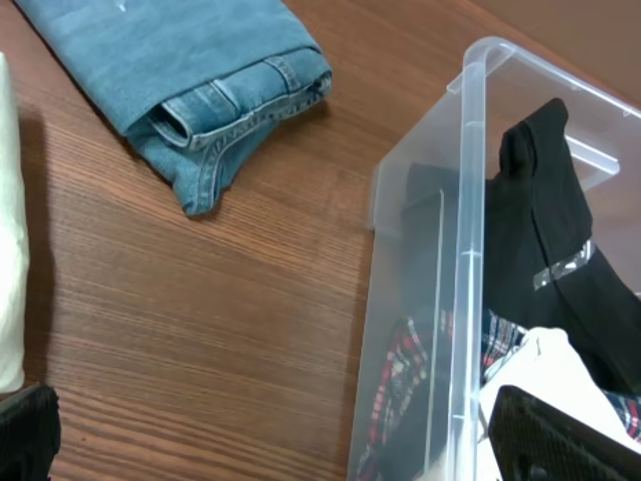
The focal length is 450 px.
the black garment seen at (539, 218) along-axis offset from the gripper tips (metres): 0.240
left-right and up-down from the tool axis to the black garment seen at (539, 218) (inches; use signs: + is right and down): +7.7, +2.1
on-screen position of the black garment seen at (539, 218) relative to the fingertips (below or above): above
